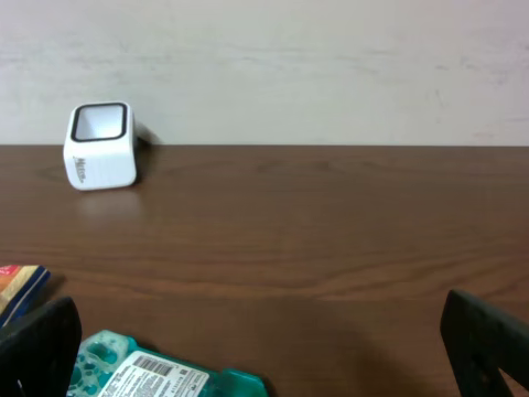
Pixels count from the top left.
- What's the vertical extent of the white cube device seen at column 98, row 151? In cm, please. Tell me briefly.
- I'd say 8.6 cm.
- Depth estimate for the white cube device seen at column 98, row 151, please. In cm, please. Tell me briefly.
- Roughly 44.9 cm.
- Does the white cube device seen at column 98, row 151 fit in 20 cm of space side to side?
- yes
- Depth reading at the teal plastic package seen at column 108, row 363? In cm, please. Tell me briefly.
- Somewhere near 22.2 cm.
